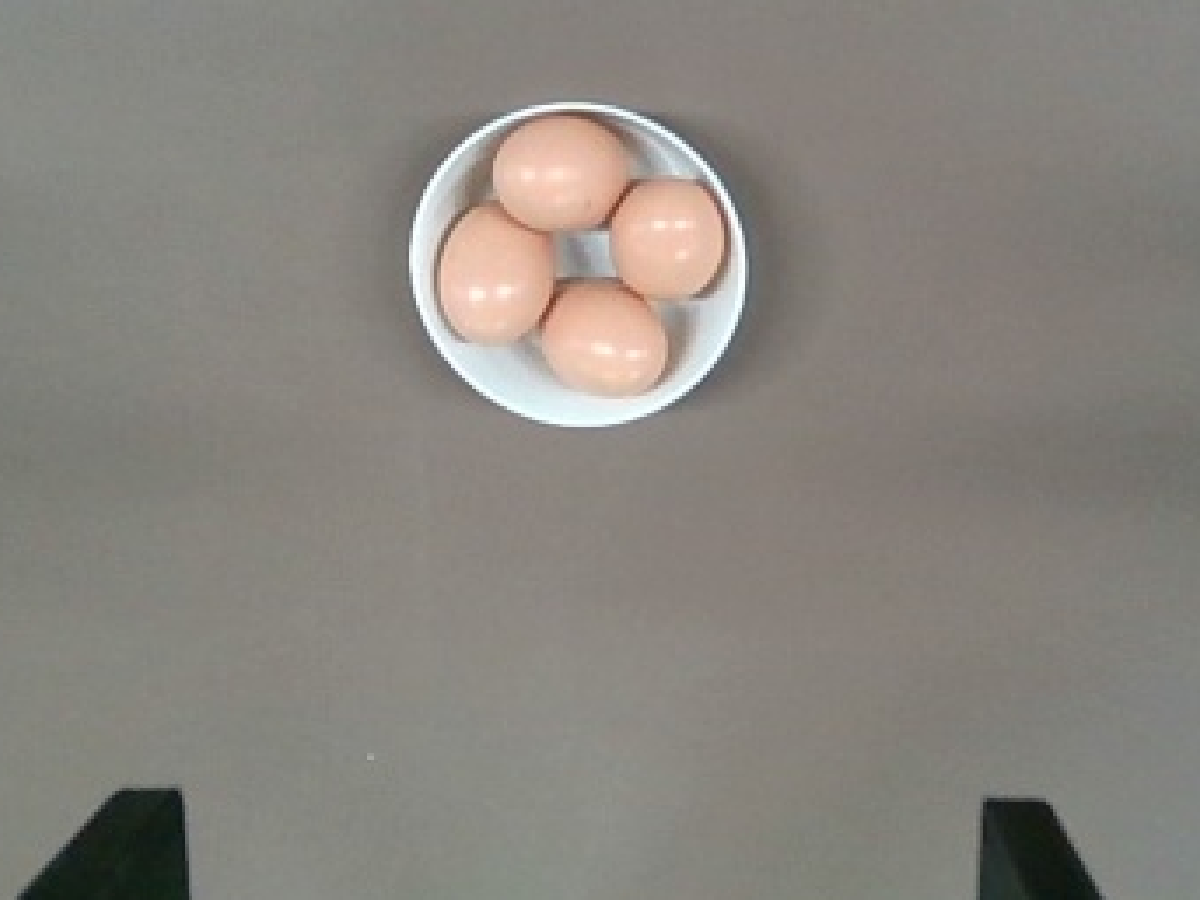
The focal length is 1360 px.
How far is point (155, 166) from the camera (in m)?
0.521
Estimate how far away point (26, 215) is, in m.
0.529
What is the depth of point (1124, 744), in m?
0.592
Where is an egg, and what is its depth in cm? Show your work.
Location: (491, 278)
Endpoints: (464, 338), (520, 225)
Size in the image = √((520 − 464)² + (338 − 225)²) = 126 px
Actual size ≈ 4.5 cm
Depth = focal length × actual size ÷ size in the image = 1360 × 4.5 ÷ 126 = 48.6 cm
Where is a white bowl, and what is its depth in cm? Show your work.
Location: (516, 379)
Endpoints: (411, 264), (746, 264)
Size in the image = 746 − 411 = 335 px
Actual size ≈ 12.0 cm
Depth = focal length × actual size ÷ size in the image = 1360 × 12.0 ÷ 335 = 48.7 cm
